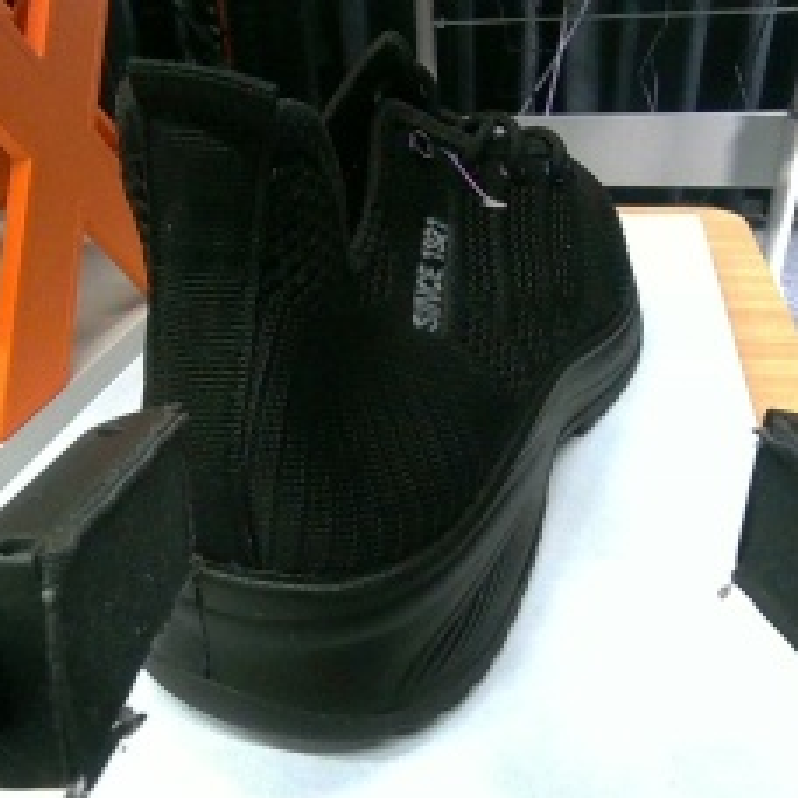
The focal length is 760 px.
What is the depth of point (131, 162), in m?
0.117
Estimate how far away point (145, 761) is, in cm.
15.6
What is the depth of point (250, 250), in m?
0.124
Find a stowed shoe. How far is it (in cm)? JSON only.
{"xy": [393, 341], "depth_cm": 16.5}
